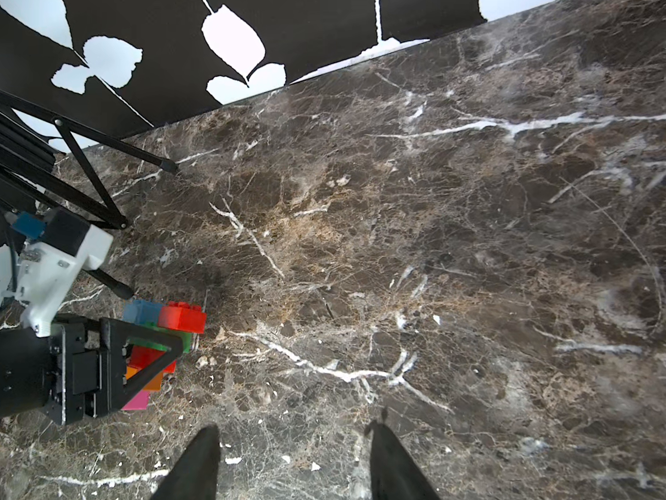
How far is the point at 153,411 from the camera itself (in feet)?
1.085

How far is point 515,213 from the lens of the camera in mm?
311

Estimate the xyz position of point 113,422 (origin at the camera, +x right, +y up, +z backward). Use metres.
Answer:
(-0.272, -0.199, -0.340)

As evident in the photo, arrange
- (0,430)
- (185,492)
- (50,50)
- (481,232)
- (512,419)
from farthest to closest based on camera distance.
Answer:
(50,50) → (0,430) → (481,232) → (512,419) → (185,492)

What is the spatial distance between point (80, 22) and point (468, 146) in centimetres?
54.8

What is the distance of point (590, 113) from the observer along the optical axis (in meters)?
0.327

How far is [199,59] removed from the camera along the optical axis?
1.497ft

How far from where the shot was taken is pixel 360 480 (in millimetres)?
260

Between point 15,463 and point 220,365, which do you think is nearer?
point 220,365

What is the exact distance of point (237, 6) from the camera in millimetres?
398

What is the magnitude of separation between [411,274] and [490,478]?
15.9cm

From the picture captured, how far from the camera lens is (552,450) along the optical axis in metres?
0.241

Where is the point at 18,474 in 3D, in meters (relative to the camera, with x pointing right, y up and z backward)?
(-0.424, -0.283, -0.347)

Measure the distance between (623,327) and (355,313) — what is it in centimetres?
19.9

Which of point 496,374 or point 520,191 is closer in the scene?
point 496,374

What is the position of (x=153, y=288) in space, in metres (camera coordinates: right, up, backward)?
(-0.252, -0.050, -0.399)

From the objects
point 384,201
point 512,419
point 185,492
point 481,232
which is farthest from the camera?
point 384,201

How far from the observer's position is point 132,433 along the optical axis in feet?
1.075

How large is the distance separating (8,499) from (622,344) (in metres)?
0.685

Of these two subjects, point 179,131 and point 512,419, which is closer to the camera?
point 512,419

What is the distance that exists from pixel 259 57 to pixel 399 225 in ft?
1.050

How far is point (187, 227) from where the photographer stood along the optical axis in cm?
42.3

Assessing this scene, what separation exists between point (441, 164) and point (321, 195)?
0.132 m
